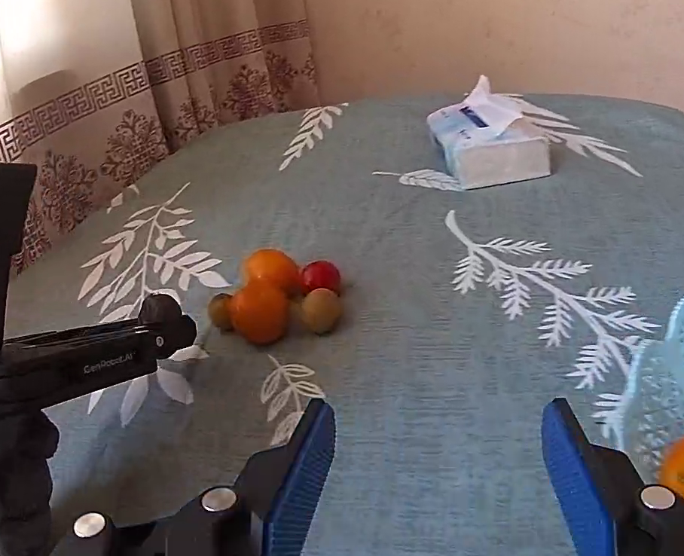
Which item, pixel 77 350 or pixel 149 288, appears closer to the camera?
pixel 77 350

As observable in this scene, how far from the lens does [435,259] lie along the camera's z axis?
13.31 inches

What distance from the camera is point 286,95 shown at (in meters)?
1.208

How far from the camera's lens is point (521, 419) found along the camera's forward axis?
0.687 ft

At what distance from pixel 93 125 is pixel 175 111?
0.158 meters

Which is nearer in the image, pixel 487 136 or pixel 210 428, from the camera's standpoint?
pixel 210 428

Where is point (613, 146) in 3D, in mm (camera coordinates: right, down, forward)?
(296, -152, 439)

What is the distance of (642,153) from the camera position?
0.415m

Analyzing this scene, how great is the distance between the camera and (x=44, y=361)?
15.7 cm

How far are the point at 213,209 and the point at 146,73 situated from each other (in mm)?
369

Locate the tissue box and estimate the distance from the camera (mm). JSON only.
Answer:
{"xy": [487, 149], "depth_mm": 395}

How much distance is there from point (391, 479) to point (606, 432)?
107 mm

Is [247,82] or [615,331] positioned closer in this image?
[615,331]

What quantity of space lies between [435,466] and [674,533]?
156mm

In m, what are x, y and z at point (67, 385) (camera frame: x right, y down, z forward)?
(-0.118, 0.042, 0.167)

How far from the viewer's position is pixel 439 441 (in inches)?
8.35

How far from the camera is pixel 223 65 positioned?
0.890 m

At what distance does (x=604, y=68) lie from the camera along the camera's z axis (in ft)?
3.206
